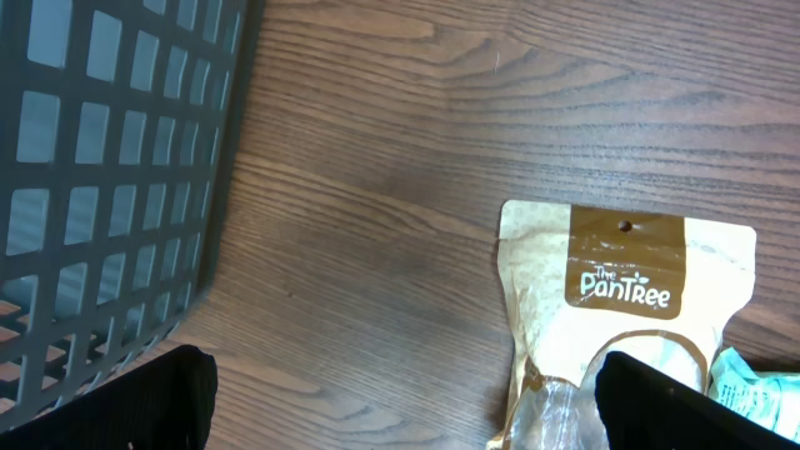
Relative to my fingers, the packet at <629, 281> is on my right.
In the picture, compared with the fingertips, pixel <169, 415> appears lower.
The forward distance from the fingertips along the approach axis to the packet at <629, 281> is 5.3 inches.
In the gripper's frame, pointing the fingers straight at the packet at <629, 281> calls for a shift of 5.5 inches to the right and 2.6 inches down.
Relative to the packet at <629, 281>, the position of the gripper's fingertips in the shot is lower.
